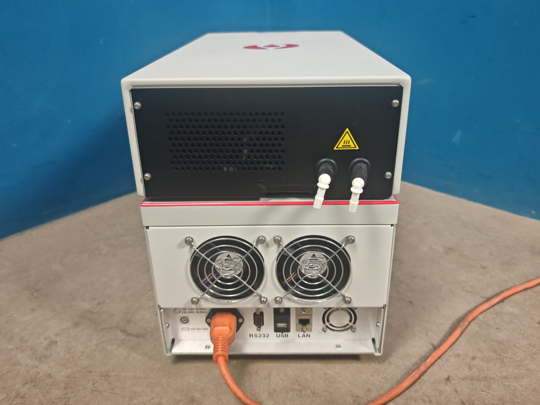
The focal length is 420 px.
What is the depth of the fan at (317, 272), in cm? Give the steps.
Edges: (275, 268), (350, 268)
Real size ≈ 7.7 cm
Size in pixels = 350 − 275 = 75 px
Distance from the camera = focal length × real size ÷ size in pixels = 420 × 7.7 ÷ 75 = 43.1 cm
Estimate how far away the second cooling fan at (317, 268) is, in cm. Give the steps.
Edges: (275, 268), (350, 268)
Real size ≈ 7.8 cm
Size in pixels = 350 − 275 = 75 px
Distance from the camera = focal length × real size ÷ size in pixels = 420 × 7.8 ÷ 75 = 43.7 cm
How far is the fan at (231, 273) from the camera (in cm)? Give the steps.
Edges: (190, 268), (264, 268)
Real size ≈ 7.8 cm
Size in pixels = 264 − 190 = 74 px
Distance from the camera = focal length × real size ÷ size in pixels = 420 × 7.8 ÷ 74 = 44.3 cm
